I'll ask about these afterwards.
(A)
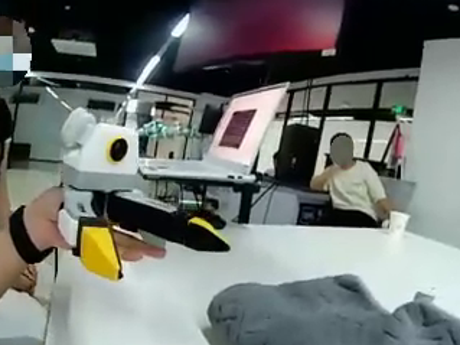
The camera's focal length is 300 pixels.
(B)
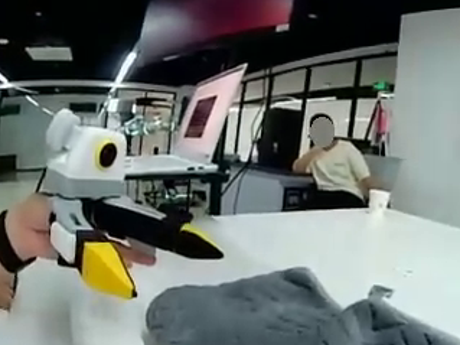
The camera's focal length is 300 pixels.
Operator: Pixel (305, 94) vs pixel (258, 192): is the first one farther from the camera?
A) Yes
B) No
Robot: A
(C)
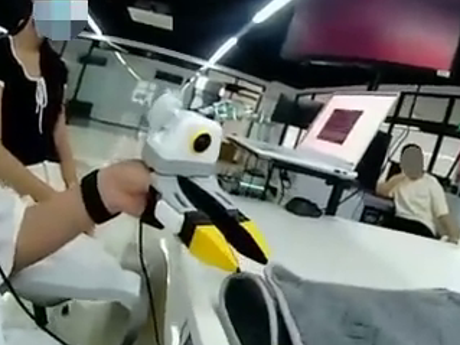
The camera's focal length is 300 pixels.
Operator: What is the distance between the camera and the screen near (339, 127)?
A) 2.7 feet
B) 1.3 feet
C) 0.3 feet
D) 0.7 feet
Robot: A
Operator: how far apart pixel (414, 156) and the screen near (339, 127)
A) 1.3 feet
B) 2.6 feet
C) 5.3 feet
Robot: C
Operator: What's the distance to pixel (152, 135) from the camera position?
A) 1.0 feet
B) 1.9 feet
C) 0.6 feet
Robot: A
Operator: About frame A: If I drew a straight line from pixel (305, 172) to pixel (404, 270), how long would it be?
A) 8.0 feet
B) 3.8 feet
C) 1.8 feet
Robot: A
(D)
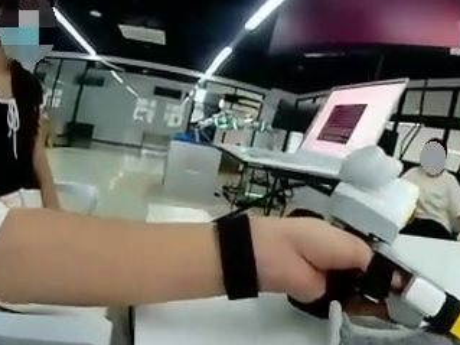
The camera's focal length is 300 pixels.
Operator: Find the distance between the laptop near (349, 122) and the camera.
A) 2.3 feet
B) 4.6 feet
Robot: A
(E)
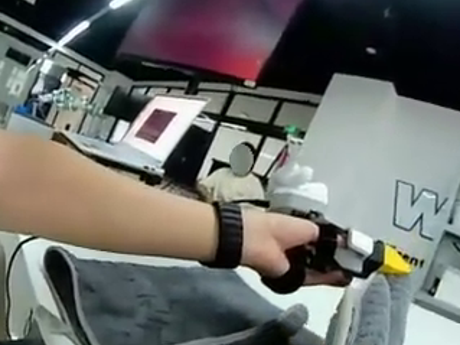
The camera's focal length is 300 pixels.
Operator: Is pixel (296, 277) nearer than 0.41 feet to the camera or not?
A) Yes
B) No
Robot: B
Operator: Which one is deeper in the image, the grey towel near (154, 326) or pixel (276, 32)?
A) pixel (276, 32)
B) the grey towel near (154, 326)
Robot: A
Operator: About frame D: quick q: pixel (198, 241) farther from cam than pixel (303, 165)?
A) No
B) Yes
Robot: A
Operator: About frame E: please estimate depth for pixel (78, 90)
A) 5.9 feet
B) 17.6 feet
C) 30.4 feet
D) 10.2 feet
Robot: B
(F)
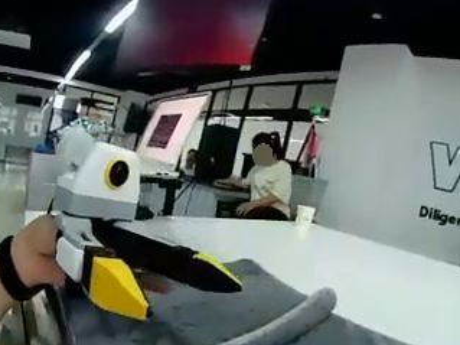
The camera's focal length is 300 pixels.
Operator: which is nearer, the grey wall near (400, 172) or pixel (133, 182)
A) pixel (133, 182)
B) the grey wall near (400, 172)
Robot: A
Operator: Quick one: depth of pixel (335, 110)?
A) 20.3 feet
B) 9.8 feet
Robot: B
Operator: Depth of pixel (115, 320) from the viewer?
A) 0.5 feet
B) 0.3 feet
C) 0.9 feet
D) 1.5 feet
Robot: C
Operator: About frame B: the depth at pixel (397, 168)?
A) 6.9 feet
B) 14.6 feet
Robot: A
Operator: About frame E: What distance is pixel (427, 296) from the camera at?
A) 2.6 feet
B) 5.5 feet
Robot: B
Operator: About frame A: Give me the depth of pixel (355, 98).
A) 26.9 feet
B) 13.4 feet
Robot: B
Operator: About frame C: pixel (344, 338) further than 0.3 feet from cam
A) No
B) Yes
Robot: B
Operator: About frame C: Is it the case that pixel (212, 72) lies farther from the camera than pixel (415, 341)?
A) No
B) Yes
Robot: B
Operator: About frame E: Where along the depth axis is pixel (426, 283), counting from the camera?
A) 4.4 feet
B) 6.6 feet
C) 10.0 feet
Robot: B
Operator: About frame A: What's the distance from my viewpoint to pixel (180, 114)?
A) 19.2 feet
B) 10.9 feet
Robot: A
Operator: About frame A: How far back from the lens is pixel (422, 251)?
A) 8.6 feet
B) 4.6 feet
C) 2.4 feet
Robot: C
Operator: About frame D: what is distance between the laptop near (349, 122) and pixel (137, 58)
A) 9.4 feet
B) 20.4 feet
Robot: B
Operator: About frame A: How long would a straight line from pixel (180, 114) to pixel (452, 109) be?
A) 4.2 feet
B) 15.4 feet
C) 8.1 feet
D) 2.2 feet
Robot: B
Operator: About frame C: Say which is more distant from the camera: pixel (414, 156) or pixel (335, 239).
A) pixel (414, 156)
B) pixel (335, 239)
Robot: A
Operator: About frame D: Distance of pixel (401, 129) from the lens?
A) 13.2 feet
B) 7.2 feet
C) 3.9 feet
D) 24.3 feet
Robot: A
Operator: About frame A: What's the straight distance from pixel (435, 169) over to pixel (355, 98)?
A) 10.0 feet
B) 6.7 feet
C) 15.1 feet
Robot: B
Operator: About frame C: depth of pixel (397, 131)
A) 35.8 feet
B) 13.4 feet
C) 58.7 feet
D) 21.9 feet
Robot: B
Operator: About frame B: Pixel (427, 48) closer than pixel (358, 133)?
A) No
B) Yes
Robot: B
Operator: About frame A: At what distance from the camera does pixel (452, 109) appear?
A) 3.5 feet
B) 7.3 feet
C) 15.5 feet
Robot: B
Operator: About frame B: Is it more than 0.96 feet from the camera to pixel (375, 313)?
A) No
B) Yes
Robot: A
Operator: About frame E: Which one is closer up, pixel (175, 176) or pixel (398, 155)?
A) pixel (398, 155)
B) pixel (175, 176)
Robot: A
